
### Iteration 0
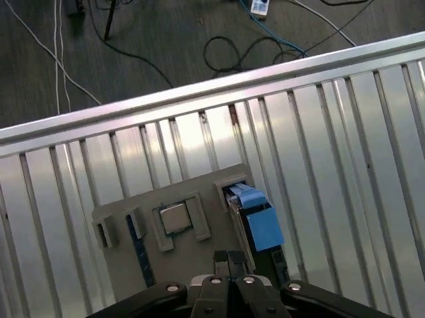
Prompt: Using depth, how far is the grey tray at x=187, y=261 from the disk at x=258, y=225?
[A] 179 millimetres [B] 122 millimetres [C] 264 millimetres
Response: A


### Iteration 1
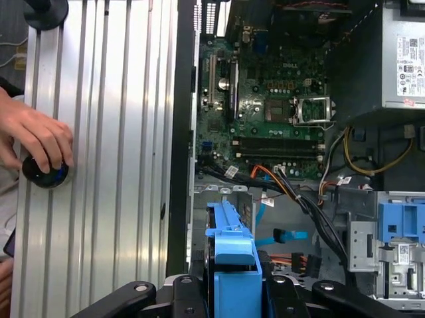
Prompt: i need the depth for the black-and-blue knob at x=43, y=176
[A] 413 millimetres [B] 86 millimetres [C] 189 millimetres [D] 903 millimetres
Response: A

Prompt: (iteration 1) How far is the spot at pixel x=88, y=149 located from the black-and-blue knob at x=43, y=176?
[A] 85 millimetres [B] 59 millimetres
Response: A

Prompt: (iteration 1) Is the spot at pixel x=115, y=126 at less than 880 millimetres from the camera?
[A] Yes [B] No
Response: A

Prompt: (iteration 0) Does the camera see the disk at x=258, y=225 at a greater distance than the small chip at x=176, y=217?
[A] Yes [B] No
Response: B

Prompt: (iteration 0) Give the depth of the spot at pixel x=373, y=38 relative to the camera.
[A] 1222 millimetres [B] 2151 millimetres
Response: A

